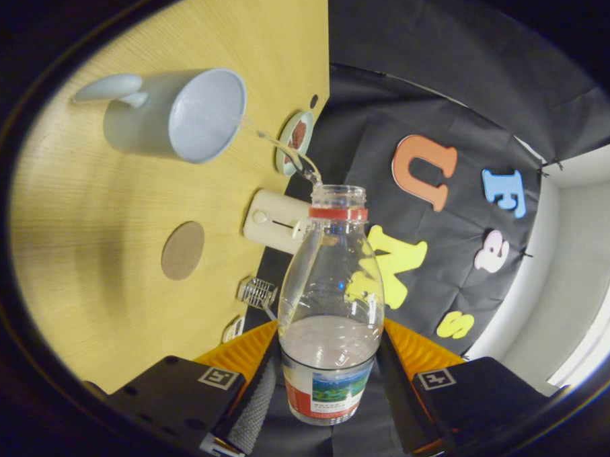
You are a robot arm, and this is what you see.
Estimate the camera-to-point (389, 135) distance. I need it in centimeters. 78.2 cm
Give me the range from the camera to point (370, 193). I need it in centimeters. 81.2 cm
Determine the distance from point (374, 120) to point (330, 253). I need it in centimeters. 89.6 cm
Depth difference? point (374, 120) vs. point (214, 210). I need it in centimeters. 43.6 cm
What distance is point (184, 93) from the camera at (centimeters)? 6.7 cm
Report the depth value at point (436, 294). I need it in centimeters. 86.2 cm
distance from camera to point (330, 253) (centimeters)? 10.3 cm
